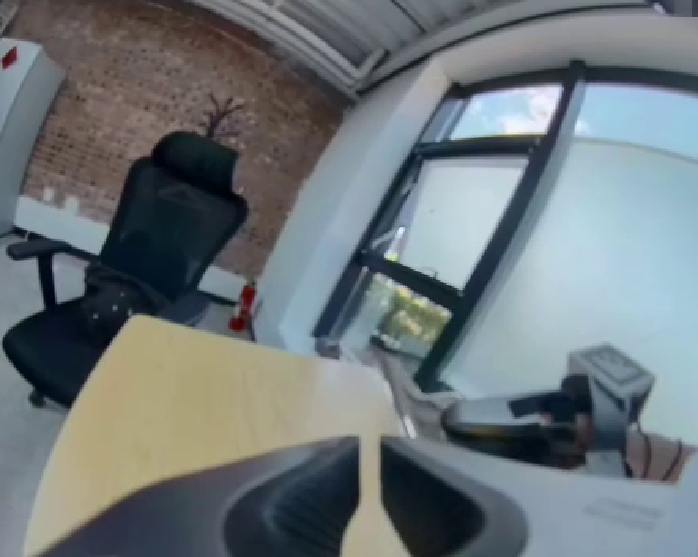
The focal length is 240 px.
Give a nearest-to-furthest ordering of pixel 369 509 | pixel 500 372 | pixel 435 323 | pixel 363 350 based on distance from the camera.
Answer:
pixel 369 509 < pixel 500 372 < pixel 435 323 < pixel 363 350

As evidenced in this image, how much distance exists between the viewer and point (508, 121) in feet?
3.970

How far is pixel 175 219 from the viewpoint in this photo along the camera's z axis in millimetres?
806

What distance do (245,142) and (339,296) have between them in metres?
1.792

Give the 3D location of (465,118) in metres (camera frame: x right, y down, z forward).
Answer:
(0.832, -1.232, 1.541)

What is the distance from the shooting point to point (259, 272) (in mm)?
2561

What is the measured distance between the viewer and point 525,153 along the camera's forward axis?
93.6cm

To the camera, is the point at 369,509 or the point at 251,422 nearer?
the point at 369,509

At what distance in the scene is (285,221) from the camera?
2543mm

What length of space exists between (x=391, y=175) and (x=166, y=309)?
1552 millimetres

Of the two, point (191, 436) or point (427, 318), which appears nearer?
point (191, 436)

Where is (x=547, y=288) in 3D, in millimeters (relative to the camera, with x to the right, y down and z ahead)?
(747, 13, 732)

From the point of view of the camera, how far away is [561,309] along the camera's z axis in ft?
2.183

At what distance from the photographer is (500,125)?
1.253 metres

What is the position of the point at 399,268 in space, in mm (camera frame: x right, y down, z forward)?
(283, -62, 1329)

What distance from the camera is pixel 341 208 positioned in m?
1.542

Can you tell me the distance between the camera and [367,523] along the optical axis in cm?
19.1

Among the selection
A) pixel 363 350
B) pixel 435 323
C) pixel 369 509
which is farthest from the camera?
pixel 363 350

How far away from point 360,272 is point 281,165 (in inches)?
59.29

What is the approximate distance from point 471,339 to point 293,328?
3.805ft

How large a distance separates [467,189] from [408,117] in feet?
2.409

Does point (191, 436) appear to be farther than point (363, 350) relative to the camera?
No

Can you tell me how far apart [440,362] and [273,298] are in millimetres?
1428
